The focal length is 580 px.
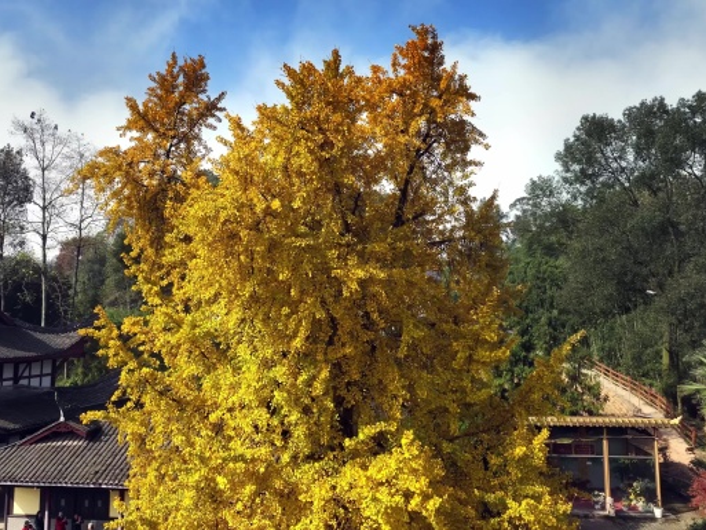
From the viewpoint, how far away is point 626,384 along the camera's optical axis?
33.1 meters

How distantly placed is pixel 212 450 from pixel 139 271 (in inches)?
214

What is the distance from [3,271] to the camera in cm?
4451

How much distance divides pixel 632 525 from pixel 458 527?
58.5ft

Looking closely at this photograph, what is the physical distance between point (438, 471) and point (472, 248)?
14.9 feet

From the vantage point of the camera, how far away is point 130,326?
10556 millimetres

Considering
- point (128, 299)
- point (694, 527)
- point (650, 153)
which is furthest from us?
point (128, 299)

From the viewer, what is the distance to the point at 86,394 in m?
30.2

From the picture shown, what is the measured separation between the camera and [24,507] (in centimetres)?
2038

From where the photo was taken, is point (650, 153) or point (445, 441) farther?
point (650, 153)

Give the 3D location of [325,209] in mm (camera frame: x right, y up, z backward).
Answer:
(-456, 902, -9489)

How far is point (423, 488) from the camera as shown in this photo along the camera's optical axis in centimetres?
757

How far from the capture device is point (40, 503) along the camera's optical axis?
66.3 ft

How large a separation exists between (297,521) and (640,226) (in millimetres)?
31934

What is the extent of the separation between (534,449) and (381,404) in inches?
94.2

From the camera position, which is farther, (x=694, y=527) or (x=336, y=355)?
(x=694, y=527)

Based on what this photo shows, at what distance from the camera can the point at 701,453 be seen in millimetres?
30065

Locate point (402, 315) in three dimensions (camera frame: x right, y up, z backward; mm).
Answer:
(785, -812, -9304)

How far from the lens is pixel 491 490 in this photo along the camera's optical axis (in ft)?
30.0

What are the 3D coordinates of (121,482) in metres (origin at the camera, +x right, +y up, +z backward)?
(-7.25, -6.81, -17.91)

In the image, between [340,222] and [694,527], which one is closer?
[340,222]

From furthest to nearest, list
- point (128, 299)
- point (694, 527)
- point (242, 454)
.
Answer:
point (128, 299)
point (694, 527)
point (242, 454)

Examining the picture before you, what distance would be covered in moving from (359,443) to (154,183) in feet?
33.1
